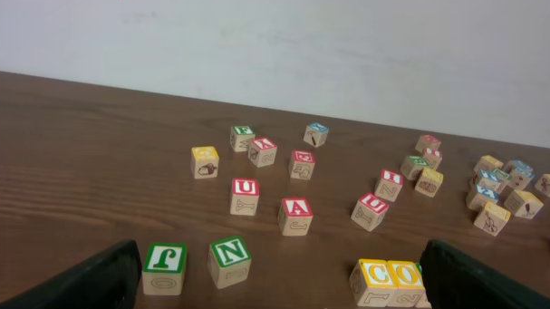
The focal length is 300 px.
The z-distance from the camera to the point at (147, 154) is 408 millimeters.
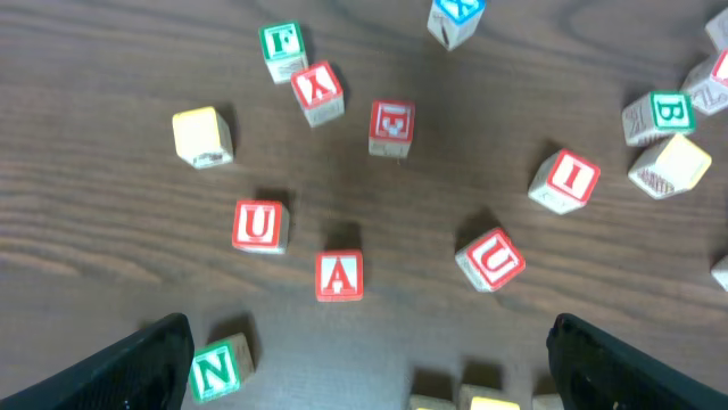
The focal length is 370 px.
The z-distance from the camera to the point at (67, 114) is 292 millimeters.
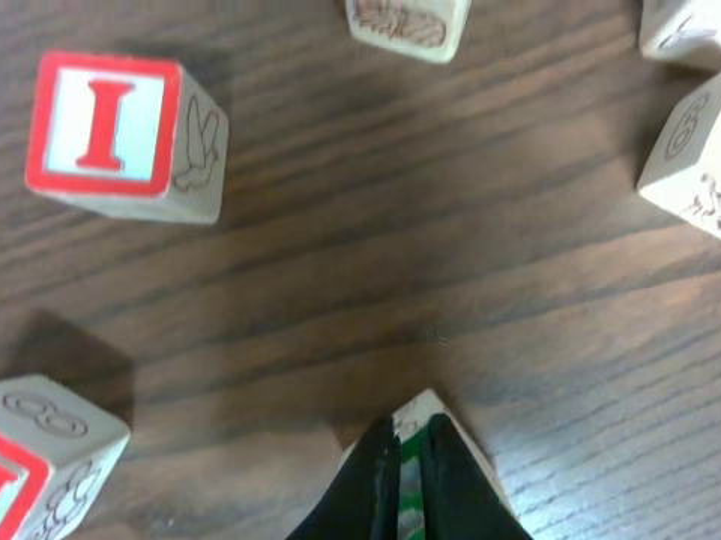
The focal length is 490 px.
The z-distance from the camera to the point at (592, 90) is 130 millimeters.
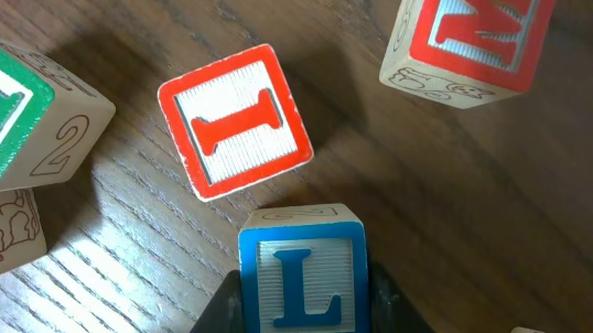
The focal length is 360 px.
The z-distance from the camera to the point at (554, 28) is 116 millimeters.
